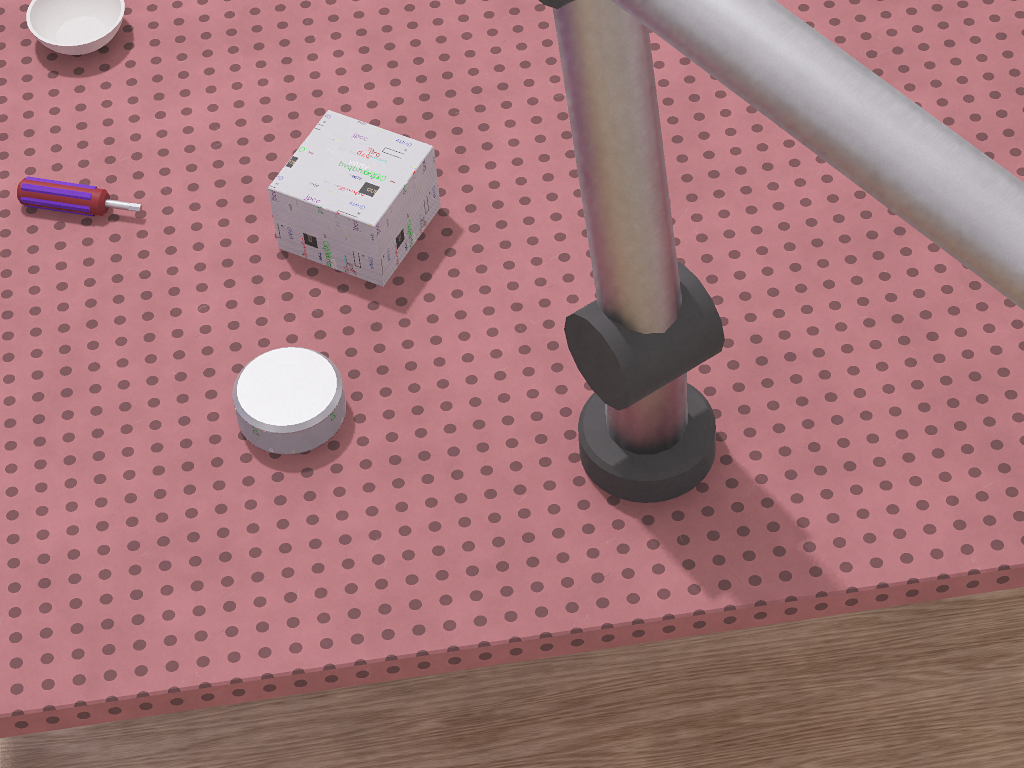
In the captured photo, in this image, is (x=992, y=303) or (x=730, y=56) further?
(x=992, y=303)

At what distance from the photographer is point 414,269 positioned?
219.2 centimetres

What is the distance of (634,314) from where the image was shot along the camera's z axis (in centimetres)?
190.0

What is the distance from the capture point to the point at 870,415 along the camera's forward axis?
6.797ft

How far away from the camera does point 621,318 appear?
6.254 ft

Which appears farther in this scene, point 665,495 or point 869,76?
point 665,495

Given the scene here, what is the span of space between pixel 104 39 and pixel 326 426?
481 millimetres

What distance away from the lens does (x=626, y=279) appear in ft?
6.159

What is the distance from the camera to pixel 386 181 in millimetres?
2154

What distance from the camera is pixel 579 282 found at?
217.3 cm

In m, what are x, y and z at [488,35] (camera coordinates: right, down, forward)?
(-0.020, -0.304, 2.359)

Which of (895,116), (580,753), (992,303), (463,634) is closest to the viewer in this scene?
(895,116)

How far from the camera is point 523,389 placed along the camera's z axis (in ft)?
6.914

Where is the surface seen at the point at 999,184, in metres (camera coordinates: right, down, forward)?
(0.285, -0.116, 1.580)

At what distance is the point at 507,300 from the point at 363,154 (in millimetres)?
165

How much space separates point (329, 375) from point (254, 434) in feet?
0.241

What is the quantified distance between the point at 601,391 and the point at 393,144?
1.103ft
